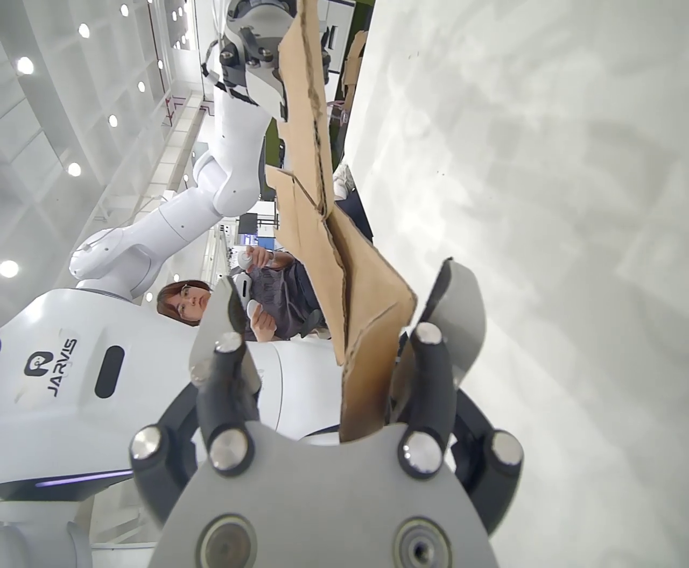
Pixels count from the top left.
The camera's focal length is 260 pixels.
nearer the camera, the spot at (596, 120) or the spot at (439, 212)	the spot at (596, 120)
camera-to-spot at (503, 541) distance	19.5 centimeters
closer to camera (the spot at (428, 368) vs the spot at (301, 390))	the spot at (428, 368)
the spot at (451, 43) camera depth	24.3 centimeters
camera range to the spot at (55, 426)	27.7 centimeters
